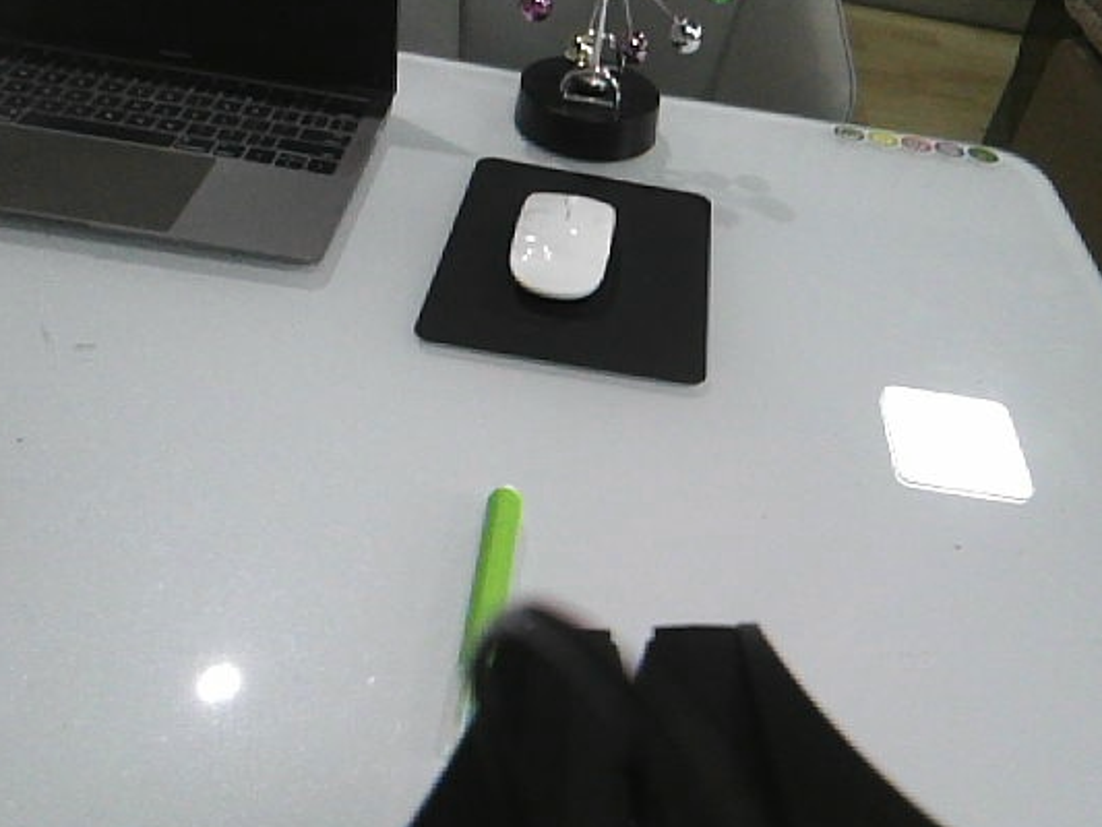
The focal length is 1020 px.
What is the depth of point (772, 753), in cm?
8.9
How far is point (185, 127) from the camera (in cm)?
65.8
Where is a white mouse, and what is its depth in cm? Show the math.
Position in the image: (565, 230)
Edges: (513, 235), (608, 256)
Span in pixels = sqrt((608 - 513)^2 + (256 - 235)^2) = 97 px
Actual span: about 5.8 cm
Depth = focal length * actual span / span in pixels = 1020 * 5.8 / 97 = 61.0 cm
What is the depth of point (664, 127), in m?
0.78
